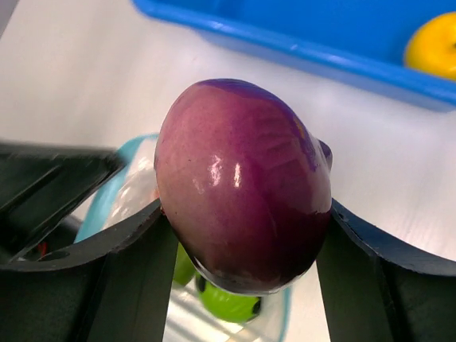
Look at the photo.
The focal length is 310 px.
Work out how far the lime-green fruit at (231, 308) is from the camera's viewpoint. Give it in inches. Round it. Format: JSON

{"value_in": 11}

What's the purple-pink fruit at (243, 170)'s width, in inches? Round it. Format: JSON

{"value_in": 2}

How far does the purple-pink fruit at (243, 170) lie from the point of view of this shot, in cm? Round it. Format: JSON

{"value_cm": 9}

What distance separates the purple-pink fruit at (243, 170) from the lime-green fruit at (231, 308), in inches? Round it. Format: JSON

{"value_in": 9}

